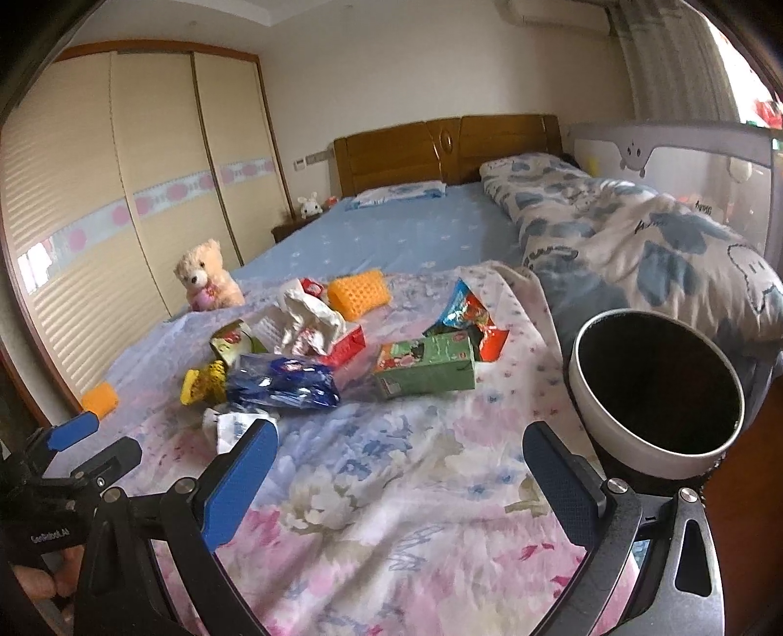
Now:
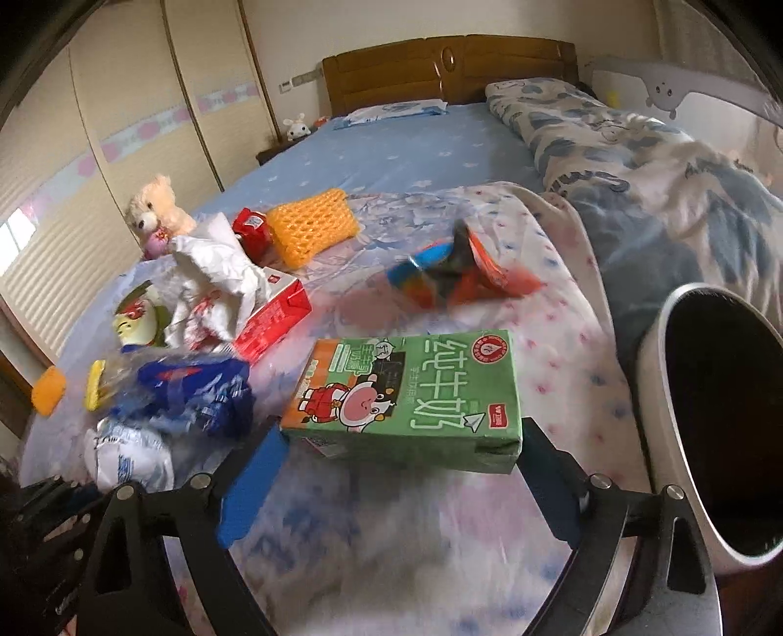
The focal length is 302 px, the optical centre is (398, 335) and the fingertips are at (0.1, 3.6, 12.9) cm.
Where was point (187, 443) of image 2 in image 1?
[287, 419]
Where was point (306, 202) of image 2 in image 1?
[356, 277]
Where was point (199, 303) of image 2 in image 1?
[304, 330]
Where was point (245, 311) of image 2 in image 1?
[335, 338]
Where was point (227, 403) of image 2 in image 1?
[326, 387]
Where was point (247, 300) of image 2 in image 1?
[338, 330]
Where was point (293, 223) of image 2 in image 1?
[350, 291]
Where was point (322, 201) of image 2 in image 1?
[367, 277]
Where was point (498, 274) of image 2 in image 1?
[482, 323]
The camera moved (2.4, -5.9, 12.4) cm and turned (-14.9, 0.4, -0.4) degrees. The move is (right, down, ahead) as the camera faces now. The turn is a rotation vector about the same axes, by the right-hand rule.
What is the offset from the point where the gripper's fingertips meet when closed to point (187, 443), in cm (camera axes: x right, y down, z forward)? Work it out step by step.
Same point in image 1: (287, 419)
Lens distortion: too large to triangulate
Depth ≈ 15.2 cm
Right of the camera ≈ -13.8 cm
Down from the camera ≈ 7.0 cm
Offset = (right, down, depth) − fingertips = (-13.8, 7.0, 15.2) − (0.1, 3.6, 12.9) = (-13.9, 3.4, 2.3) cm
Between the fingers? no
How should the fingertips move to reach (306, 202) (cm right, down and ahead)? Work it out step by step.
Same point in image 1: (356, 277)
Lens distortion: too large to triangulate
Depth ≈ 24.4 cm
Right of the camera ≈ -8.3 cm
Down from the camera ≈ -11.9 cm
Offset = (right, down, depth) − fingertips = (-8.3, -11.9, 24.4) − (0.1, 3.6, 12.9) = (-8.4, -15.5, 11.5) cm
Between the fingers? no
